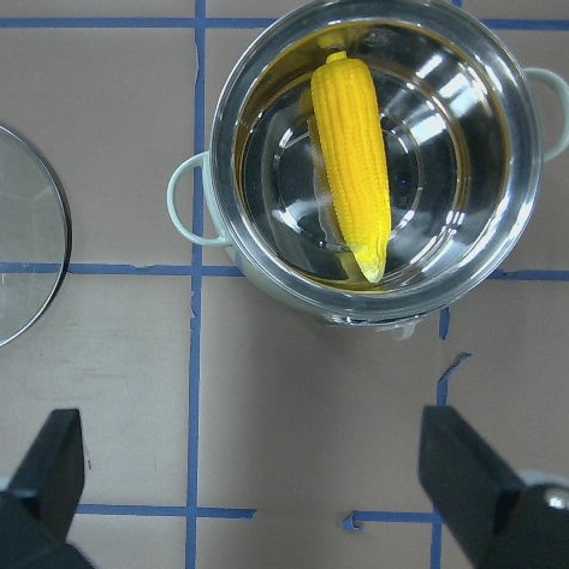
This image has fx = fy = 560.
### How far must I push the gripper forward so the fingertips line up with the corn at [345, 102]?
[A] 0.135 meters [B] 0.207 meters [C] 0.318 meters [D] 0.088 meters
[C]

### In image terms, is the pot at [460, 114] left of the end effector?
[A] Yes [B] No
[B]

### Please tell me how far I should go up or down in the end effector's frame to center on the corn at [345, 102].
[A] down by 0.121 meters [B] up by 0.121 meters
[B]

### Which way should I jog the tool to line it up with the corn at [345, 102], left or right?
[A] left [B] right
[B]

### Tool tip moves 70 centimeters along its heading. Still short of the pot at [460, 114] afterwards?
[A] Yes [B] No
[B]

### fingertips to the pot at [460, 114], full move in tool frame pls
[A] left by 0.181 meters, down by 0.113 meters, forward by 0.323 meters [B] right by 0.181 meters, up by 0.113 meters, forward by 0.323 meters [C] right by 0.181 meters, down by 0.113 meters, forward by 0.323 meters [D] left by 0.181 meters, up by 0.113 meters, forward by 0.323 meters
[B]

